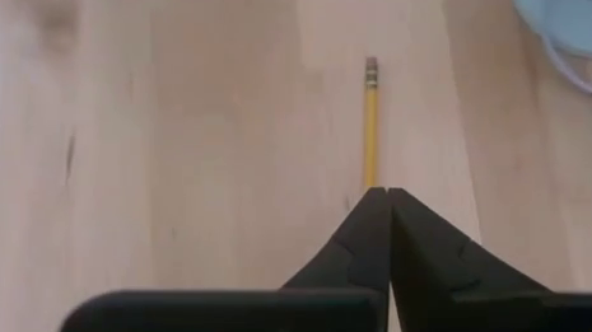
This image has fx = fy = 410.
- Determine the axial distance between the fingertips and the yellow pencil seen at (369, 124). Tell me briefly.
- Approx. 0.141 meters.
